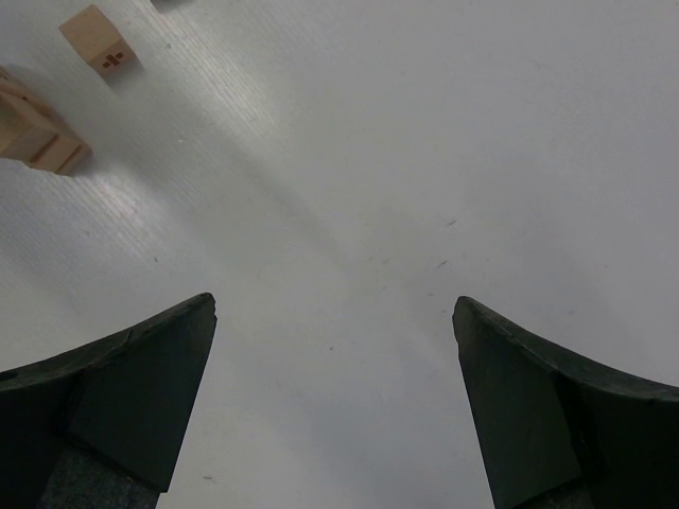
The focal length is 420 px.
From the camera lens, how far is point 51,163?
293 mm

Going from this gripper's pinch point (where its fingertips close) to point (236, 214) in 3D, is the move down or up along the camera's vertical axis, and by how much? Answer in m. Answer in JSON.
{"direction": "up", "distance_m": 0.049}

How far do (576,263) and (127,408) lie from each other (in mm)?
394

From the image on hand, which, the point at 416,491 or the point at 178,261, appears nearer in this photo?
the point at 178,261

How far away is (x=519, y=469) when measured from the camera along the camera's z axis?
0.092 meters

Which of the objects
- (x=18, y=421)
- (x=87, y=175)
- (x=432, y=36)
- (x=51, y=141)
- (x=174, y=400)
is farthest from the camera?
(x=432, y=36)

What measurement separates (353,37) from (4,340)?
1.217 feet

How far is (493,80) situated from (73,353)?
1.207 feet

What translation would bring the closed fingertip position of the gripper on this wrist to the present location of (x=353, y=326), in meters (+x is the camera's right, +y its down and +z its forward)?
(0.010, 0.046, 0.214)

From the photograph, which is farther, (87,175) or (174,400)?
(87,175)

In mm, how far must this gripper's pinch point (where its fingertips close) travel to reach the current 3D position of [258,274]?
211

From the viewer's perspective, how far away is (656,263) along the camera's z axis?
0.398 meters

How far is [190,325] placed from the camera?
0.127 metres

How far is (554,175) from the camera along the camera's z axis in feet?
1.229

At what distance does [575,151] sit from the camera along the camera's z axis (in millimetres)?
375

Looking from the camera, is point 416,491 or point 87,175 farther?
point 416,491

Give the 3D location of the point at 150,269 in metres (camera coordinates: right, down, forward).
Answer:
(-0.161, 0.014, 0.337)

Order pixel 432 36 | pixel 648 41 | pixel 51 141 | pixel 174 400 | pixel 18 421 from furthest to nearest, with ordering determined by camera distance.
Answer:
pixel 648 41 → pixel 432 36 → pixel 51 141 → pixel 174 400 → pixel 18 421

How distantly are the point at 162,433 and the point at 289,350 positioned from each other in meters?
0.251

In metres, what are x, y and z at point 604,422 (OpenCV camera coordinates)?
(0.038, 0.025, 0.061)

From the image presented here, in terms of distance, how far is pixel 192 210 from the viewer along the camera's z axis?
33.6 centimetres

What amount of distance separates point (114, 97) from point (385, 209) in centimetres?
23.2

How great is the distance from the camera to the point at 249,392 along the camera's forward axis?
357 mm

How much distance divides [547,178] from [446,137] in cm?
10.3

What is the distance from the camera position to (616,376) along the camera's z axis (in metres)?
0.079

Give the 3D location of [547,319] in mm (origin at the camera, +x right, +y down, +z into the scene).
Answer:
(187, 63, 388)

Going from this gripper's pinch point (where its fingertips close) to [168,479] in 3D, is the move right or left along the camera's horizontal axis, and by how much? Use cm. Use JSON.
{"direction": "left", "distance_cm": 4.3}
